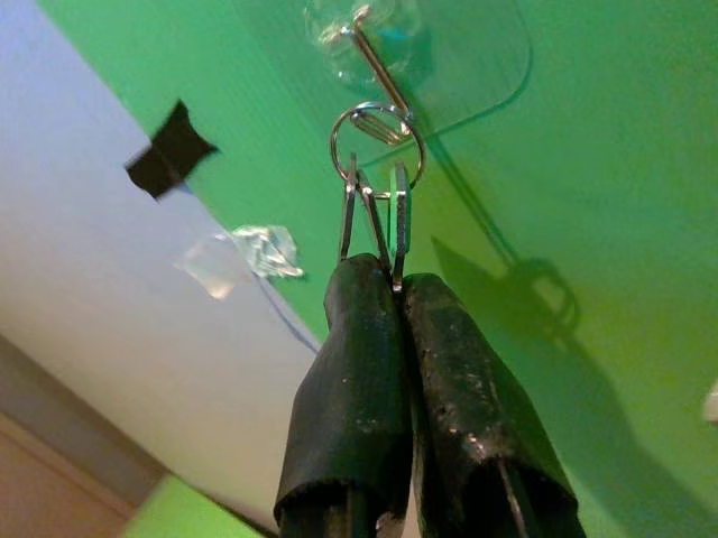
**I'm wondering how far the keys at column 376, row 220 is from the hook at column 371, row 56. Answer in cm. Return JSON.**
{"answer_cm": 3.7}

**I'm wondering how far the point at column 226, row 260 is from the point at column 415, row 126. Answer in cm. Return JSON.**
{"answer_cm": 11.9}

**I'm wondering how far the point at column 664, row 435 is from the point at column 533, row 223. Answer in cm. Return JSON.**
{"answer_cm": 8.0}

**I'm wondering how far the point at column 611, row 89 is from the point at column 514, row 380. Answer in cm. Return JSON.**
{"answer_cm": 6.0}

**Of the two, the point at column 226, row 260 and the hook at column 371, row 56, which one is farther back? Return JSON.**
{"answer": "point at column 226, row 260"}

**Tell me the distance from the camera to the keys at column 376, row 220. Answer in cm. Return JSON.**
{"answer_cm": 10.9}

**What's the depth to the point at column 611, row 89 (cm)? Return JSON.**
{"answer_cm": 8.6}

